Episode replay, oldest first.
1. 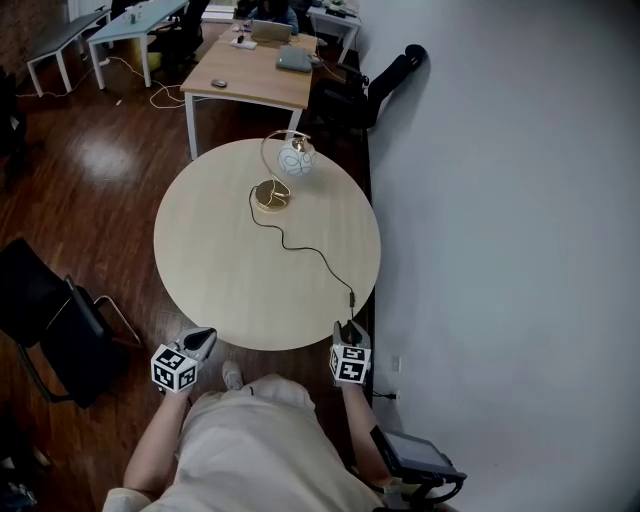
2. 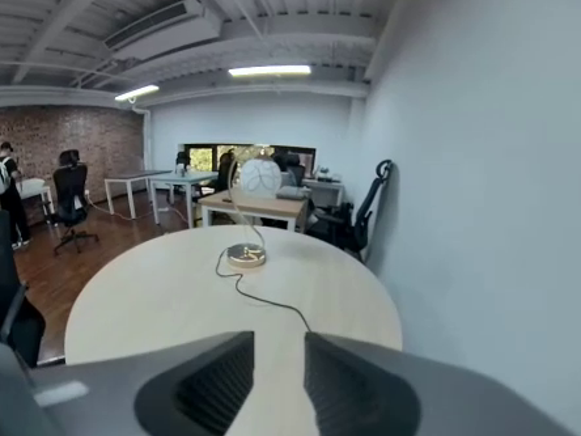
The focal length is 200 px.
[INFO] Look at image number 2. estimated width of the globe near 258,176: 11.8 centimetres
